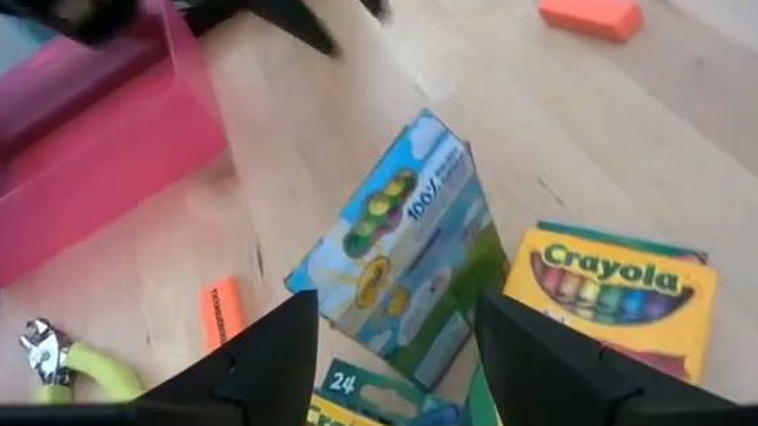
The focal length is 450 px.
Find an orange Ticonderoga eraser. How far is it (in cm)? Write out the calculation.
Pixel: (219, 300)
Endpoints: (202, 316), (243, 309)
Apparent size = √((243 − 202)² + (316 − 309)²) = 42 px
Actual size ≈ 2.6 cm
Distance from the camera = focal length × actual size ÷ apparent size = 450 × 2.6 ÷ 42 = 27.9 cm
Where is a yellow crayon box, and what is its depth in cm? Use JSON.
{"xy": [631, 297], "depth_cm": 17.3}
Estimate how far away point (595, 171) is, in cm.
23.2
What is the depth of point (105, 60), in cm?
43.4
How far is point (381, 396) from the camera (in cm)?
21.7
